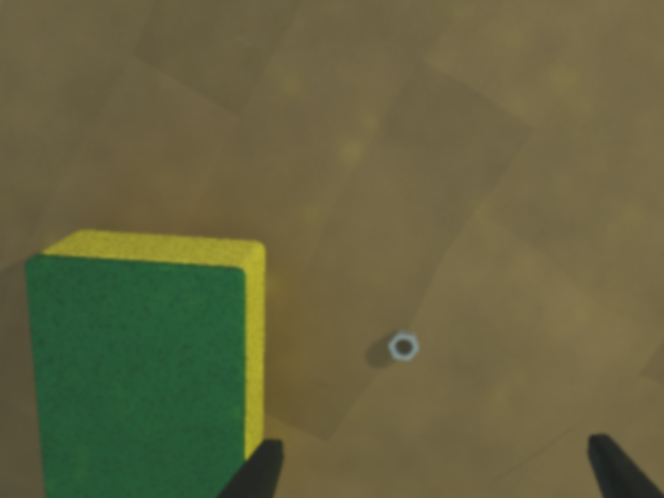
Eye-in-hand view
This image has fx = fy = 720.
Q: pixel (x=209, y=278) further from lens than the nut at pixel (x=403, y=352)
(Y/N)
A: N.
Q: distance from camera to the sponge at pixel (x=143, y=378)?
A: 23.7 cm.
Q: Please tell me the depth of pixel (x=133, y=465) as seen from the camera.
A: 24.6 cm.
